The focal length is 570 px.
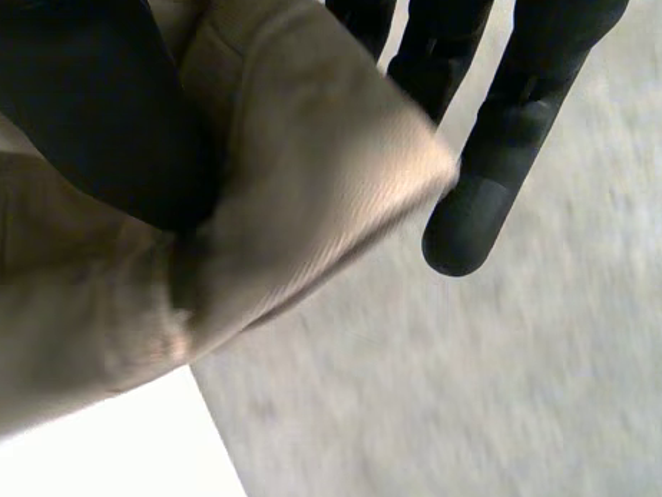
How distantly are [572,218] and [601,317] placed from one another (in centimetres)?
11.8

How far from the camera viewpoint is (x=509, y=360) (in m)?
0.680

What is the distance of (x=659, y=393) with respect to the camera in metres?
0.649

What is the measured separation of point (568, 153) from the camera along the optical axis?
0.700 m

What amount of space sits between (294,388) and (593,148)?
1.529 ft

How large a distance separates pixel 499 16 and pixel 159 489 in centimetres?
67.8

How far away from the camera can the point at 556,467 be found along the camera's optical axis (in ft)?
2.151

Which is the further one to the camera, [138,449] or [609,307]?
[609,307]

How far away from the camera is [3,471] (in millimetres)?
363

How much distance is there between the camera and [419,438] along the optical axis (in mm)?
685

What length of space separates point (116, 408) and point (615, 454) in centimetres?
54.1

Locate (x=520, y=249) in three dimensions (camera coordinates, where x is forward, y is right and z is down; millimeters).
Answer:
(694, 225, 2)

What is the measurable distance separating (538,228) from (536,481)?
0.960ft

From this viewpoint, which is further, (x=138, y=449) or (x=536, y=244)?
(x=536, y=244)

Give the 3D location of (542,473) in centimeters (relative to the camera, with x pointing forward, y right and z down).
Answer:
(65.7, 23.9, 25.6)

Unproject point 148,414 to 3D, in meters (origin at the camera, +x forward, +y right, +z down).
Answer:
(0.580, -0.193, 0.176)

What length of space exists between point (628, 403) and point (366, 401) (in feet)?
0.959

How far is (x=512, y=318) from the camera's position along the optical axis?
0.685 metres

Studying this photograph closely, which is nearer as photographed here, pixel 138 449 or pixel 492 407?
pixel 138 449

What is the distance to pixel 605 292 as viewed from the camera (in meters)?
0.672

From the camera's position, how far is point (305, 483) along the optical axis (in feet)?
2.297
